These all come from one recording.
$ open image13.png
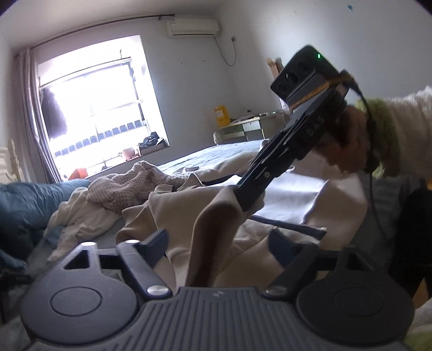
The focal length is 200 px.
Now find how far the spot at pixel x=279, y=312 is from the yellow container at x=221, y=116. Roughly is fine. 9 feet.
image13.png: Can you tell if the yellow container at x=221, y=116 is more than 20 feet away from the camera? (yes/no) No.
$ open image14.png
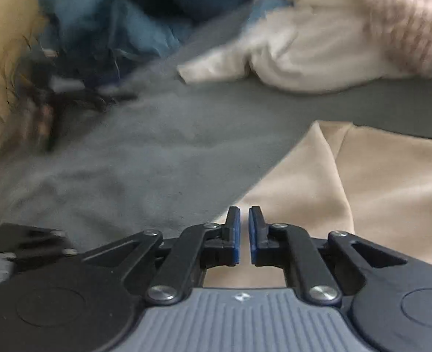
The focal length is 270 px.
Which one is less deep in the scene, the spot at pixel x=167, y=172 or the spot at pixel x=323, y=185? The spot at pixel x=323, y=185.
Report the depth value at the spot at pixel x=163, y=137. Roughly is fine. 1 foot.
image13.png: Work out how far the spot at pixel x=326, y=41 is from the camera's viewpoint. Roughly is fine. 4 feet.
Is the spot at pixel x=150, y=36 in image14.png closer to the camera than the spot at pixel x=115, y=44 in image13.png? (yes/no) Yes.
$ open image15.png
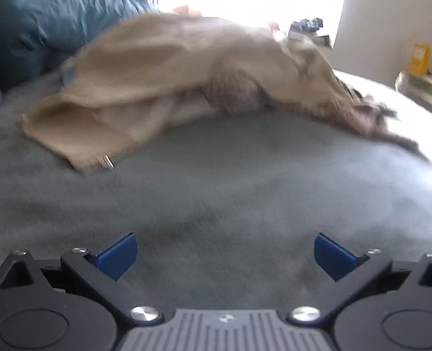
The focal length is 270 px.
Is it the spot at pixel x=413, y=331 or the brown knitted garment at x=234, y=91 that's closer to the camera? The spot at pixel x=413, y=331.
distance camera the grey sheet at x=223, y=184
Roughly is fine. 1 foot.
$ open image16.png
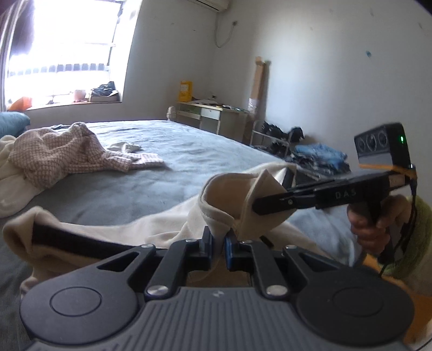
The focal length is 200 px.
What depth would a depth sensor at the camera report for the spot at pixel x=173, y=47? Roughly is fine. 7 feet.
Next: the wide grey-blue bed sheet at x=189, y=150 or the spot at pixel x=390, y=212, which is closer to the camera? The spot at pixel x=390, y=212.
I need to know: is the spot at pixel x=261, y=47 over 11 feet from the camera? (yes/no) No.
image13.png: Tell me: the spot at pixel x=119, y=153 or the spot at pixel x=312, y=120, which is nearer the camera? The spot at pixel x=312, y=120.
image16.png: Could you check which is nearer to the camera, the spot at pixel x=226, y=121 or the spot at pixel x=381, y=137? The spot at pixel x=381, y=137.
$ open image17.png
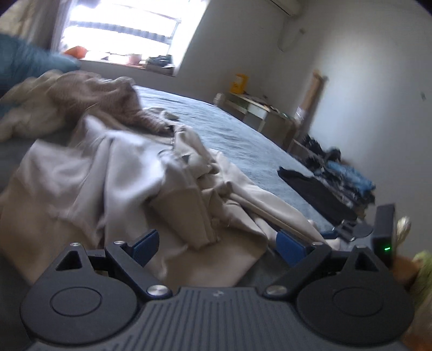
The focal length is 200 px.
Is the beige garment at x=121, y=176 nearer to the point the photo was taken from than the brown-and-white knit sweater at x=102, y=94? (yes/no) Yes.
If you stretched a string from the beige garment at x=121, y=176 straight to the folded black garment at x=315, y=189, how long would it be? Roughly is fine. 2 feet.
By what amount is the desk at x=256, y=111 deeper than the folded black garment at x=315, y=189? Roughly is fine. 4 feet.
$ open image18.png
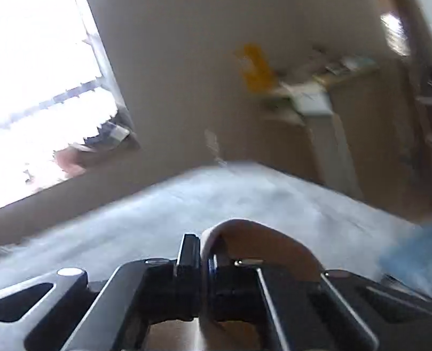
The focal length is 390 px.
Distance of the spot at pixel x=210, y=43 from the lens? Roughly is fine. 7 feet.
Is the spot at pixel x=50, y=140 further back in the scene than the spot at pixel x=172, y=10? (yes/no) Yes.
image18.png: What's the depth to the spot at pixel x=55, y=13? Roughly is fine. 9 feet.
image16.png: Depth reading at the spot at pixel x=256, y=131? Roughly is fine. 7 feet.
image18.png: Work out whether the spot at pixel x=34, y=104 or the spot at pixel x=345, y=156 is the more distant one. The spot at pixel x=34, y=104.
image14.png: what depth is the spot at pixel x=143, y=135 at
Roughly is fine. 1 foot.
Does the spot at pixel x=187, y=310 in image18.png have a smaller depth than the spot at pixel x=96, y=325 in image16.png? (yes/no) No.
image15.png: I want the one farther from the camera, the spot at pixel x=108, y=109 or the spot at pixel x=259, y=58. The spot at pixel x=259, y=58.
